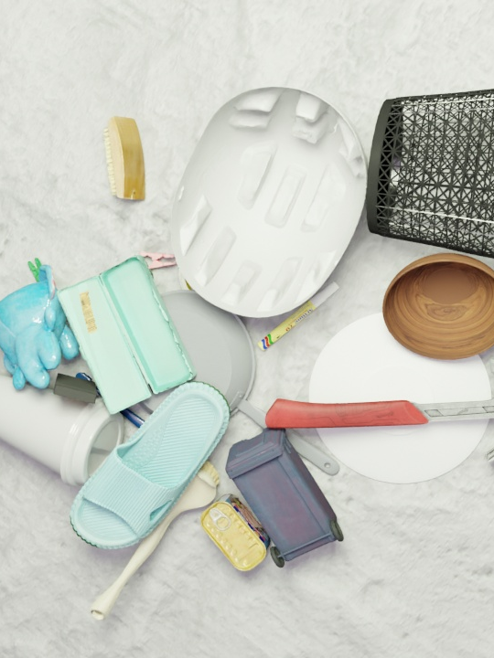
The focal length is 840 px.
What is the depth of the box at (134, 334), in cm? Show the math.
Edges: (99, 273), (153, 395)
True size across the line of sight ≈ 18.2 cm
Size in the image = √((153 - 99)² + (395 - 273)²) = 133 px
Distance = focal length × true size / size in the image = 840 × 18.2 / 133 = 114.9 cm
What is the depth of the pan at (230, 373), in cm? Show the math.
Edges: (132, 407), (337, 473)
True size across the line of sight ≈ 29.8 cm
Size in the image = √((337 - 132)² + (473 - 407)²) = 215 px
Distance = focal length × true size / size in the image = 840 × 29.8 / 215 = 116.4 cm
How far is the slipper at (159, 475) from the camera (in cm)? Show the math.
Edges: (218, 390), (87, 543)
True size across the line of sight ≈ 26.8 cm
Size in the image = √((218 - 87)² + (543 - 390)²) = 201 px
Distance = focal length × true size / size in the image = 840 × 26.8 / 201 = 112.0 cm
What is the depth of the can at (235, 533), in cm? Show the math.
Edges: (212, 503), (259, 564)
True size across the line of sight ≈ 10.7 cm
Size in the image = √((259 - 212)² + (564 - 503)²) = 77 px
Distance = focal length × true size / size in the image = 840 × 10.7 / 77 = 116.7 cm
